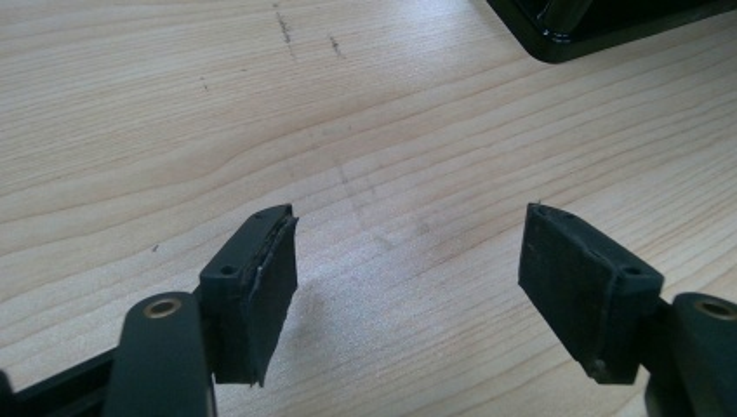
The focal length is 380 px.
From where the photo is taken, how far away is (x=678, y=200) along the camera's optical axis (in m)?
0.155

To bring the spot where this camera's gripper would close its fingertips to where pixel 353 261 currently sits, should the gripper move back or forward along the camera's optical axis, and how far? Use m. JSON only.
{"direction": "forward", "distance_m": 0.024}

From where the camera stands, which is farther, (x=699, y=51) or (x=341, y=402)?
(x=699, y=51)

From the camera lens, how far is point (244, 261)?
7.0 cm

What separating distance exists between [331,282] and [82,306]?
8.4cm

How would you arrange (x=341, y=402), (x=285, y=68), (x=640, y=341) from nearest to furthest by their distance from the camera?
(x=640, y=341), (x=341, y=402), (x=285, y=68)

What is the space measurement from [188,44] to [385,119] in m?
0.102

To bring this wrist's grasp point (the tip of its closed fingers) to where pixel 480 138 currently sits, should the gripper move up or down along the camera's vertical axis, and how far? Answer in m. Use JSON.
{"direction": "up", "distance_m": 0.038}

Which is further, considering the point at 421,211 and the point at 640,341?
the point at 421,211

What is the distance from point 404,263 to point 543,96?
4.22 inches

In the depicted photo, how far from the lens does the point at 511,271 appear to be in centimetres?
13.9

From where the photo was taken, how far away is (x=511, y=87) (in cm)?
17.8

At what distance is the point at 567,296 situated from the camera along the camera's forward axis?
0.268 feet

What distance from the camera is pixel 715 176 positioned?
0.161 meters

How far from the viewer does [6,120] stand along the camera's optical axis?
15.5cm

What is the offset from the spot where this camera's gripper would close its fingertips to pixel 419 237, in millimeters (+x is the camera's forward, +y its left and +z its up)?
(29, -10, -3)

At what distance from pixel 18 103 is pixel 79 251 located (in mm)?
79

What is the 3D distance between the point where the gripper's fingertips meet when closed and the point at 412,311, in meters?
0.034

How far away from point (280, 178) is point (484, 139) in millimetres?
88

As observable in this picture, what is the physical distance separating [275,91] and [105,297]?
105 mm

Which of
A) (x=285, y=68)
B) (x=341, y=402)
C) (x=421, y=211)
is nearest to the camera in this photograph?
(x=341, y=402)

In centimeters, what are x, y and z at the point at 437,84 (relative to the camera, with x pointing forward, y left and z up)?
(17.6, -3.2, 5.8)

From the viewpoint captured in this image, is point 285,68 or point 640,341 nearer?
point 640,341

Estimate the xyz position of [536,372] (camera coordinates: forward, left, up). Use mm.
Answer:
(124, -55, -54)

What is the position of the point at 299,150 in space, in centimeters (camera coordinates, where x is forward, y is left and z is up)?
(15.7, 2.9, 2.4)

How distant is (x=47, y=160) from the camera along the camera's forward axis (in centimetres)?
14.8

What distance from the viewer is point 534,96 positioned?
176 millimetres
